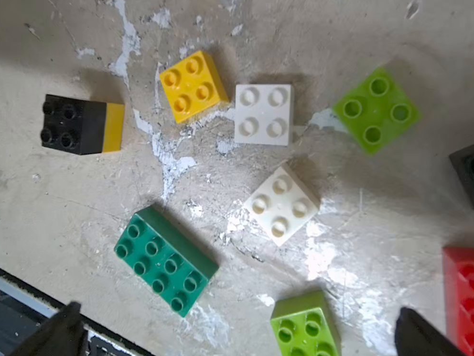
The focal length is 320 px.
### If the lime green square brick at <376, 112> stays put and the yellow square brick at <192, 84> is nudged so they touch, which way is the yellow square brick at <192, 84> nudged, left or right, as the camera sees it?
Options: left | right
right

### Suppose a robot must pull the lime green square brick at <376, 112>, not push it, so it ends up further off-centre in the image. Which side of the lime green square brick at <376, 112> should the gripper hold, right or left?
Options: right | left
right

